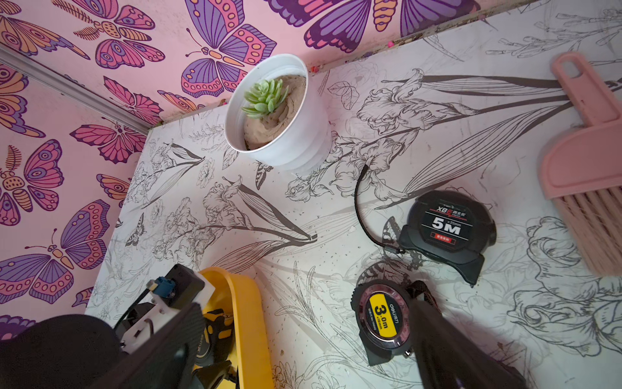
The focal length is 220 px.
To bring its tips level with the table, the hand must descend 0.18 meters.
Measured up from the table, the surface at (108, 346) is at 0.20 meters.
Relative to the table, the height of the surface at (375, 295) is 0.04 meters.
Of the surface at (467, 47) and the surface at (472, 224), the surface at (472, 224) is higher.
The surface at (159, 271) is 0.00 meters above the table.
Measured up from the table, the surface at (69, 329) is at 0.21 meters.
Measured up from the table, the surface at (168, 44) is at 0.13 meters.
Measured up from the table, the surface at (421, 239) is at 0.04 meters.
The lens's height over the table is 0.27 meters.
